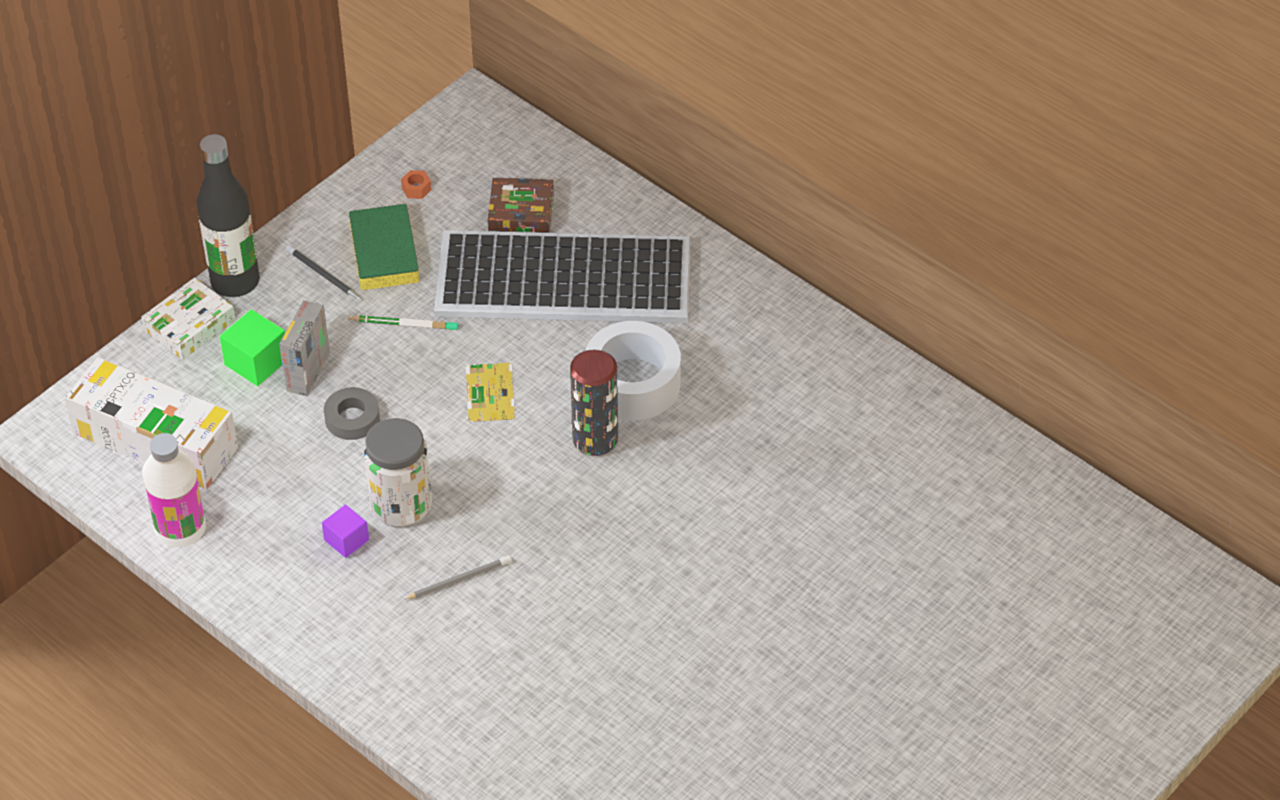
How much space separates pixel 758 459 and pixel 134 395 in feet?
2.34

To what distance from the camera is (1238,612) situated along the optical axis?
10.846ft

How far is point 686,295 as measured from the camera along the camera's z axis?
3.58 metres

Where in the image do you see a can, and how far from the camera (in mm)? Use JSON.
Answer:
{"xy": [594, 402], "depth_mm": 3369}

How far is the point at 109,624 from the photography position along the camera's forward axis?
4.13 metres

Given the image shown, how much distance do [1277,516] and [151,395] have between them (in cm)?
126.2

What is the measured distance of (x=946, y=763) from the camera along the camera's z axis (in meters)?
3.18

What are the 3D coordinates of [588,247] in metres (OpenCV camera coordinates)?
(-0.062, -0.184, 3.635)

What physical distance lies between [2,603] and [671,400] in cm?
116.4

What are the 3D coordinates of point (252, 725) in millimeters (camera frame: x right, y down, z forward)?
(-517, 435, 4024)

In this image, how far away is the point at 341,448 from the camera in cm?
345.7

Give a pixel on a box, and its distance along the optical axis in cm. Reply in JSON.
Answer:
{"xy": [188, 318], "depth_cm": 354.7}

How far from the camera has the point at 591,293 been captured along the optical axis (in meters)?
3.58

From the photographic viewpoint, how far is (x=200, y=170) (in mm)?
3977

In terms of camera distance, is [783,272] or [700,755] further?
[783,272]

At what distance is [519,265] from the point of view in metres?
3.61

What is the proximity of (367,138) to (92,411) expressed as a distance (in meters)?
1.39

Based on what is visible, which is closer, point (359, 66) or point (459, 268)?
point (459, 268)

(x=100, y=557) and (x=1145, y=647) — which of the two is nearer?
(x=1145, y=647)
